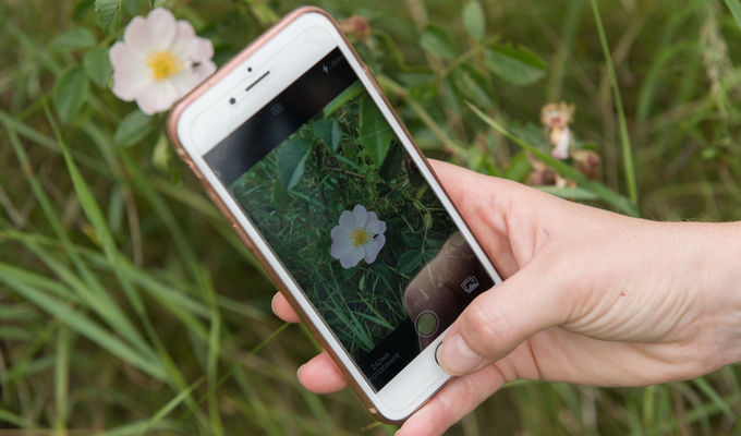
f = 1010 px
Comparing the blade of grass at pixel x=69, y=244 and point x=399, y=362, the smaller distance from the camera belongs to point x=399, y=362.
Looking through the camera, the rose gold smartphone at pixel x=336, y=207 is about 373 mm away.
The phone case appears at a camera distance of 358 mm.
A string stretched from the phone case at pixel x=229, y=213 to the rose gold smartphone at pixel x=336, y=207 would measure 40 mm.
Seen from the camera, point x=439, y=210 lies at a depth of 390 mm.
Point x=372, y=183 appears at a camera distance of 377 mm.
